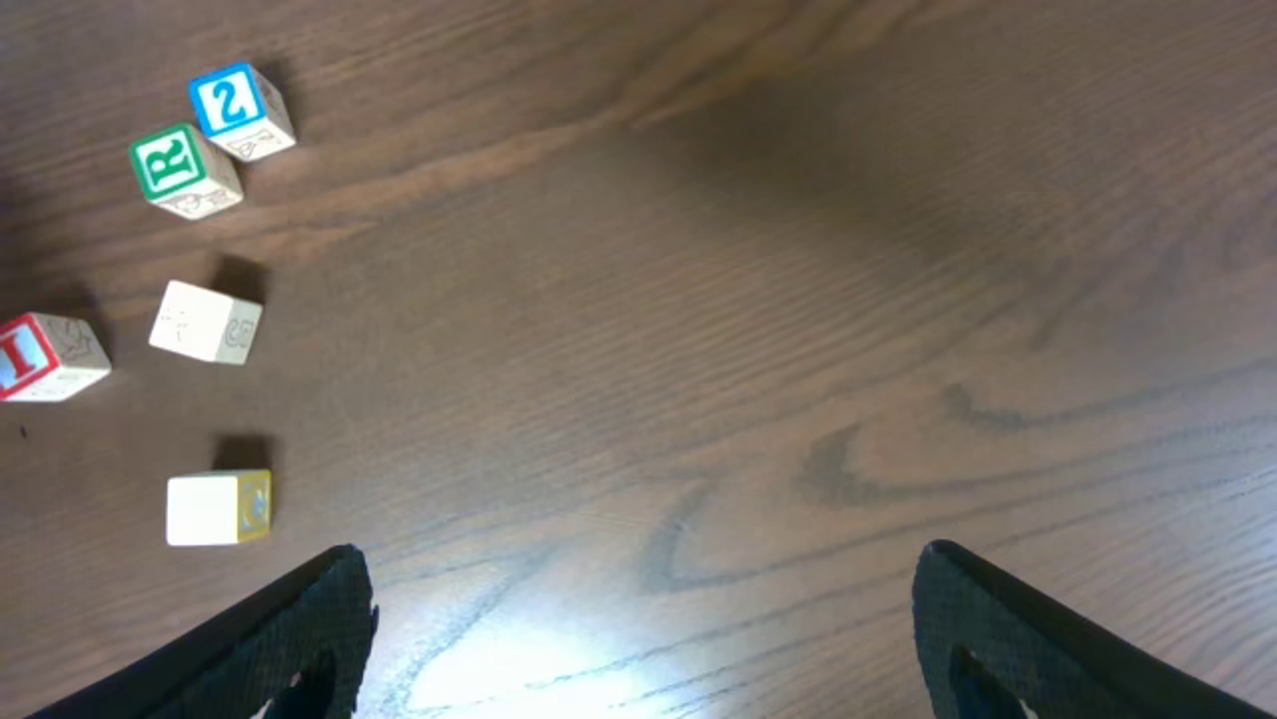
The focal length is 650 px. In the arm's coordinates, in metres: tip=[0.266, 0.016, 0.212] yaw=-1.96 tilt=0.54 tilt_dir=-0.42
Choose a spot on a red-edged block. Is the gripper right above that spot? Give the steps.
Red-edged block: pixel (28, 358)
Going straight down, the gripper lands at: (627, 479)
Offset right in the picture ≈ -0.268 m
Offset up in the picture ≈ 0.054 m
Picture right, in the arm's axes = (cos(yaw), sin(yaw)) = (cos(-1.96), sin(-1.96)) = (-0.379, -0.925)
Picture up, in the arm's axes = (-sin(yaw), cos(yaw)) = (0.925, -0.379)
Move = offset right × picture right + offset up × picture up = -0.268 × (-0.379, -0.925) + 0.054 × (0.925, -0.379) = (0.152, 0.227) m
Goal = tip + move = (0.266, 0.016) + (0.152, 0.227) = (0.418, 0.243) m
Length of the move = √(0.152² + 0.227²) = 0.273 m
Lined up (within 0.02 m)? 0.273 ≥ 0.02, so no
